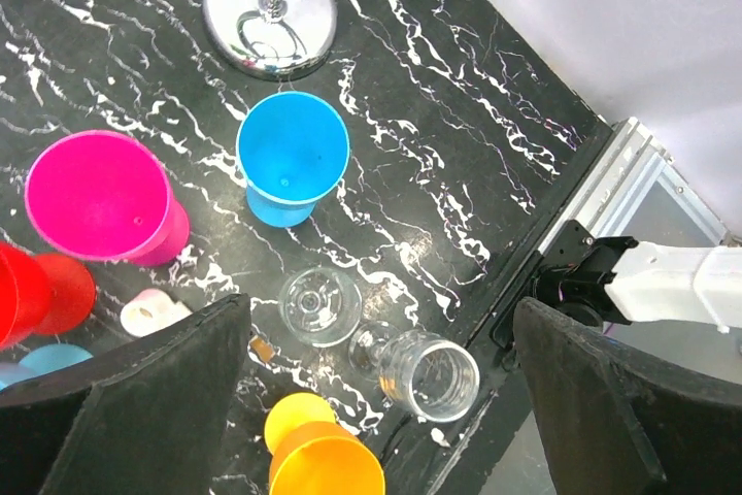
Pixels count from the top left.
Quick one: in the image, is the red cup located at x=24, y=294 down or up from the blue cup located at x=294, y=141?
down
Getting the blue cup located at x=294, y=141 to the pink cup located at x=105, y=210 means moving it which way on screen, right or left?
left
If the red cup located at x=24, y=294 stays put, which way does the blue cup located at x=294, y=141 go to reach it, right or left?
left
Along the gripper's pointing axis, does a displacement of 0.3 m bring the fingertips beyond the plane level with the pink cup located at x=105, y=210? Answer yes or no.
Yes
The red cup located at x=24, y=294 remains still. In the picture, must the pink cup located at x=105, y=210 travel down or up to get to it?
down
Would advancing the gripper 0.041 m along its pointing direction leave the fingertips short of the point level with the red cup located at x=24, y=294? Answer yes or no.
Yes
